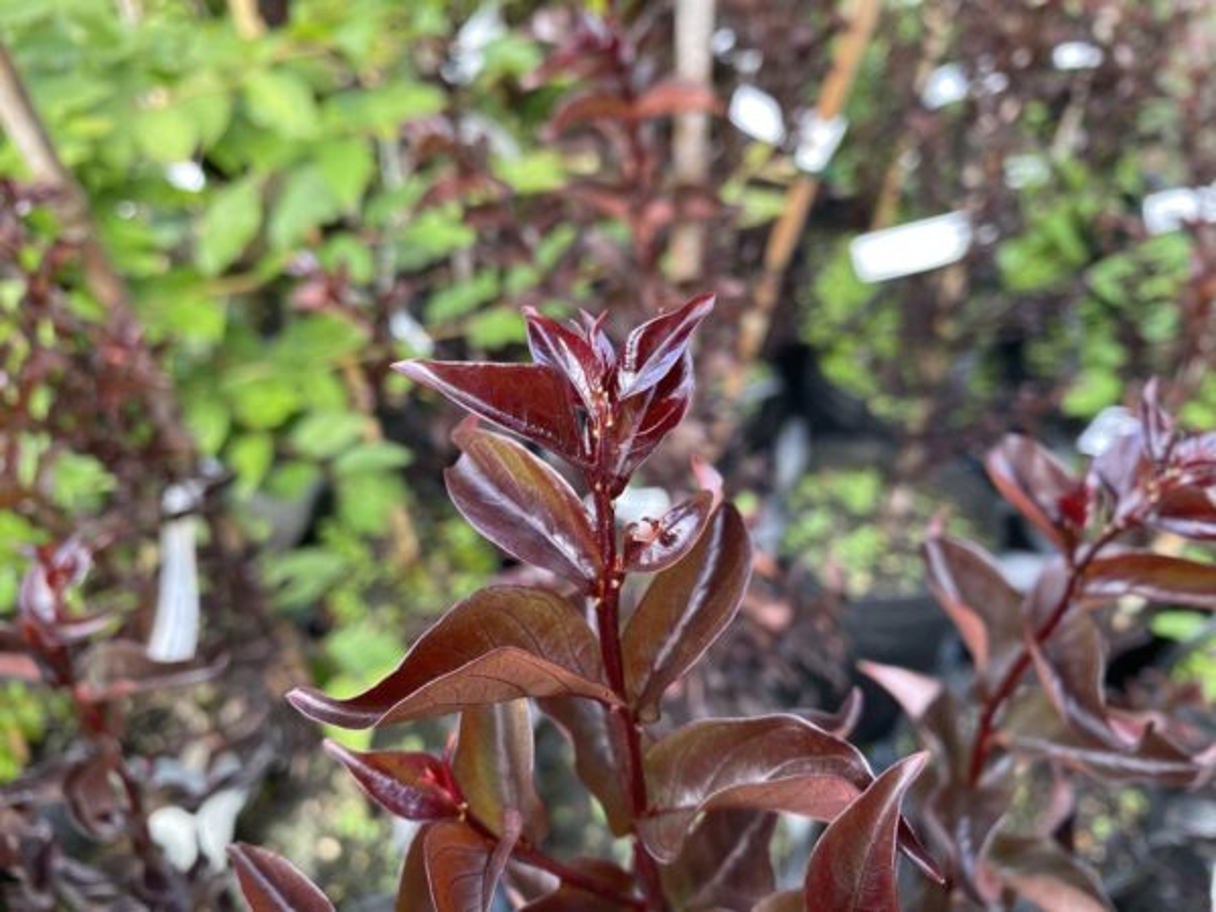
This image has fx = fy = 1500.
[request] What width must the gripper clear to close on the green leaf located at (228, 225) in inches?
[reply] 1.4 inches
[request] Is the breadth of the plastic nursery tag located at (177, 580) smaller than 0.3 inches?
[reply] no
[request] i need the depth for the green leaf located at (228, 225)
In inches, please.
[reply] 37.8 inches
